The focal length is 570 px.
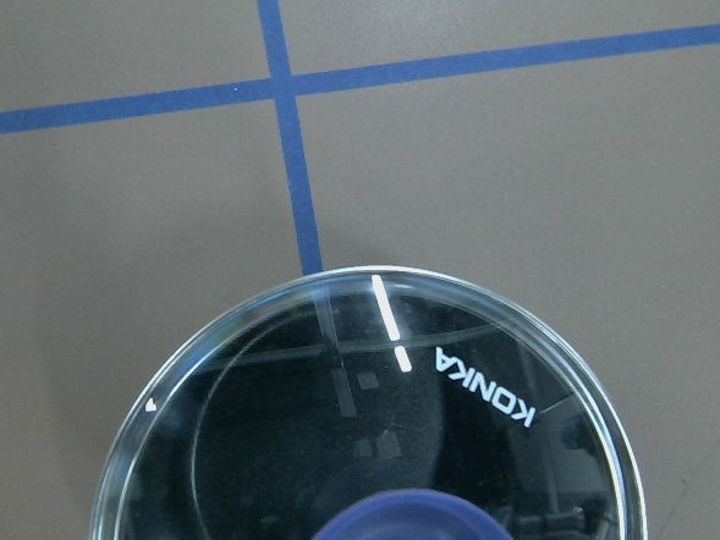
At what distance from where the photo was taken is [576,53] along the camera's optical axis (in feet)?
0.955

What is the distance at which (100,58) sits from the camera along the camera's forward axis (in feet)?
0.872

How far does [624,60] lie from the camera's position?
29.4 cm

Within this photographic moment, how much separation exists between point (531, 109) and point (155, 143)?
18.4 cm

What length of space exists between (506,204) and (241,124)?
135 millimetres

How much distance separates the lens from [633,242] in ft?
0.948

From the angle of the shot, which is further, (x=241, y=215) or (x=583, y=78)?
(x=583, y=78)

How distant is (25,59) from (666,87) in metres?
0.315

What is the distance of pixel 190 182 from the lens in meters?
0.267

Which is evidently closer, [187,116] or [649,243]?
[187,116]

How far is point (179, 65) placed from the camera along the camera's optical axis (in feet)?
0.884

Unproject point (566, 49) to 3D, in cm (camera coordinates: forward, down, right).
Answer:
(29.1, -11.2, 10.5)

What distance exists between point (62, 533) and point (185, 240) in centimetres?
14.4

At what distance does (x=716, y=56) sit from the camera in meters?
0.299

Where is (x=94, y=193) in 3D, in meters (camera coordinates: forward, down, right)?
(0.263, -0.035, -0.123)

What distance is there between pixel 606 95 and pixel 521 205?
0.240 ft

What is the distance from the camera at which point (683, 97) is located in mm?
296

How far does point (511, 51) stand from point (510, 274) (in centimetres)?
11.2

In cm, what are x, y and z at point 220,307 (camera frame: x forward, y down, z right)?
(26.6, 1.8, -6.6)

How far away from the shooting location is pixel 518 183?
11.19 inches

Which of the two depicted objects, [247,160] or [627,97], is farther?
[627,97]
